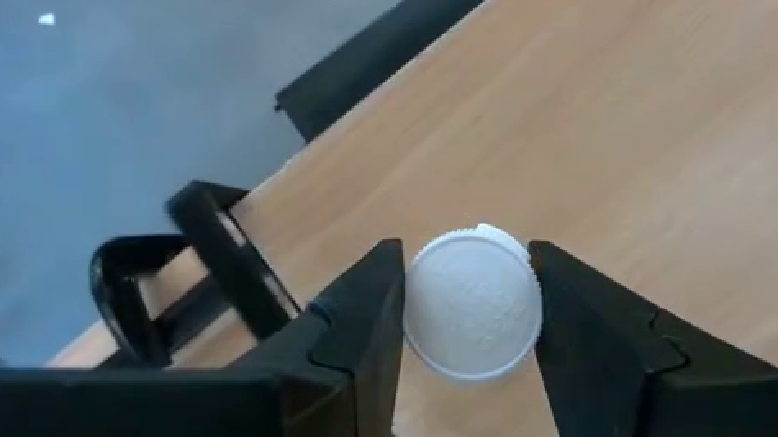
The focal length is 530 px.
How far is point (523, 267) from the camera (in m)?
0.10
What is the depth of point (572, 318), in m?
0.08
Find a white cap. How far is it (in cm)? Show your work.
Pixel: (472, 285)
Opposite edges: (473, 229), (473, 380)
Apparent size = 380 - 229 = 151 px
Physical size ≈ 2.7 cm
Depth = focal length × physical size / apparent size = 530 × 2.7 / 151 = 9.5 cm
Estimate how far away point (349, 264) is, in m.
0.17
